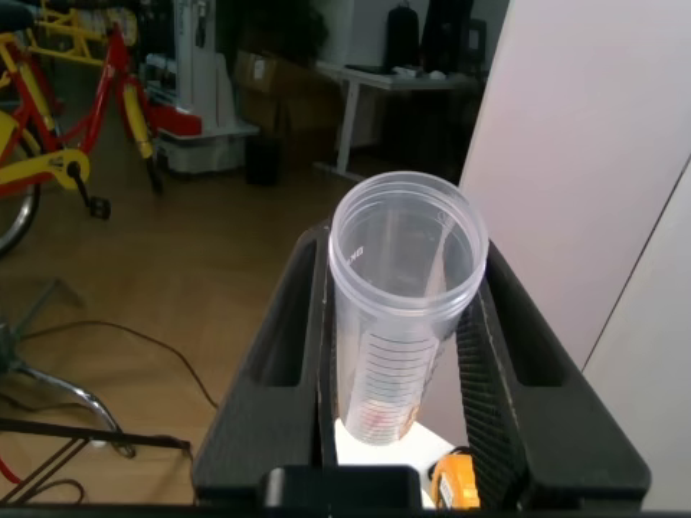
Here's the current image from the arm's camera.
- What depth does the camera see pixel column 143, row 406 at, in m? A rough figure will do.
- 1.36 m
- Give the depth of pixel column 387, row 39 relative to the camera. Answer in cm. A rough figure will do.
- 360 cm
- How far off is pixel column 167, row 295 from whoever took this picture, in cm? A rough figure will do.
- 184 cm
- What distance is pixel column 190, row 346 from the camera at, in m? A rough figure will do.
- 1.60 m
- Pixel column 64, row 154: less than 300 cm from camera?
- Yes
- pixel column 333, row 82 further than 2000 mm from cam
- Yes
